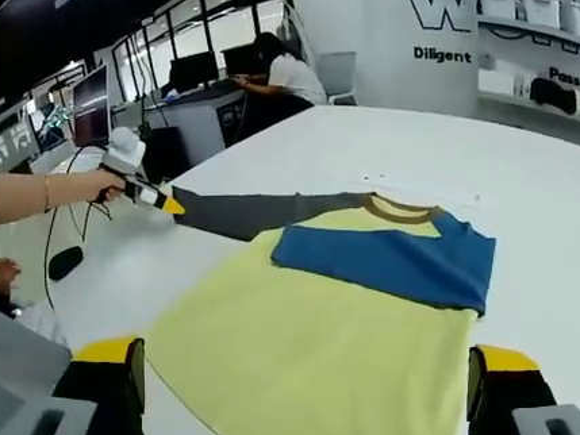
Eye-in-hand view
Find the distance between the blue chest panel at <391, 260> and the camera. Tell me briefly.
Roughly 355 mm.

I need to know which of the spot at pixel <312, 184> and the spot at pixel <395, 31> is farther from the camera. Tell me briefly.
The spot at pixel <395, 31>.

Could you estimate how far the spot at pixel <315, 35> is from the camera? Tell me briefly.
2185 mm from the camera.

